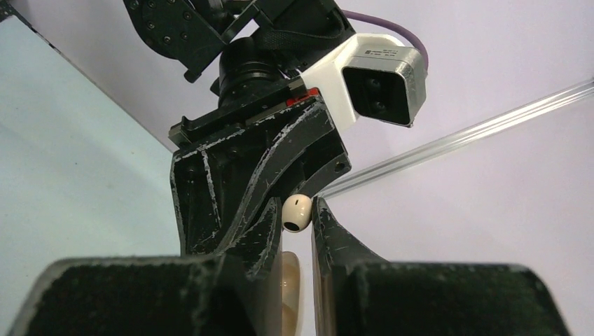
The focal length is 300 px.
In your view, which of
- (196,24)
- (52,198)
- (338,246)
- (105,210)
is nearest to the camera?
(338,246)

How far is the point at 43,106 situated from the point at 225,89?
39.4 cm

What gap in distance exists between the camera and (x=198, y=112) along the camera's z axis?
0.678 m

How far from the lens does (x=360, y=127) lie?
758 millimetres

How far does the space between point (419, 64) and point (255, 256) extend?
5.63 inches

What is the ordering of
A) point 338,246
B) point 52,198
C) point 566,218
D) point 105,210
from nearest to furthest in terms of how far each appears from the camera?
point 338,246 → point 52,198 → point 105,210 → point 566,218

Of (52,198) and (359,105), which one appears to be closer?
(359,105)

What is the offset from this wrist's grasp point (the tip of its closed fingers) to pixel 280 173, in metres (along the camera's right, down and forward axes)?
(-0.010, -0.015, 0.025)

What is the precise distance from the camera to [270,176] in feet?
0.553

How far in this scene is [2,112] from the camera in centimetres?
38.7

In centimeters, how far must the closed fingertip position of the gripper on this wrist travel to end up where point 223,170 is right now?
5.4

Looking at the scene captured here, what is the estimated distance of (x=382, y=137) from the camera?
2.598 ft

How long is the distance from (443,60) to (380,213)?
39.4 cm

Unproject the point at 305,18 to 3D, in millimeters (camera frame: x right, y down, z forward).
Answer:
(5, -110, 218)

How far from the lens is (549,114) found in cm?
76.1

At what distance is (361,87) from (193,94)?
1.789ft

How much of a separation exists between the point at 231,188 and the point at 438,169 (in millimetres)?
754

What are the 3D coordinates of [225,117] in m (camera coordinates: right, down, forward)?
(-0.044, -0.031, 0.180)

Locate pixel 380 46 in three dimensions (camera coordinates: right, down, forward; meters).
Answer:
(0.047, -0.071, 0.174)

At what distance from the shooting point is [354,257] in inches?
3.02

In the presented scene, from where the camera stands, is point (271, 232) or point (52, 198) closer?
point (271, 232)

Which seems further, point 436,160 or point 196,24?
point 436,160

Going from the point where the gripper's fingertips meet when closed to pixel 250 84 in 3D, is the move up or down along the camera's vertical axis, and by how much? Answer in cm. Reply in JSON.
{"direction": "up", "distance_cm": 7.7}

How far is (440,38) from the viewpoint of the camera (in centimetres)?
61.6

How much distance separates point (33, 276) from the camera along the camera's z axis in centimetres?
34.7

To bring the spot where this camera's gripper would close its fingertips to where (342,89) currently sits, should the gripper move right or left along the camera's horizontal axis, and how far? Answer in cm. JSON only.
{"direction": "right", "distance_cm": 2.8}

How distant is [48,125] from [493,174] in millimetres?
892
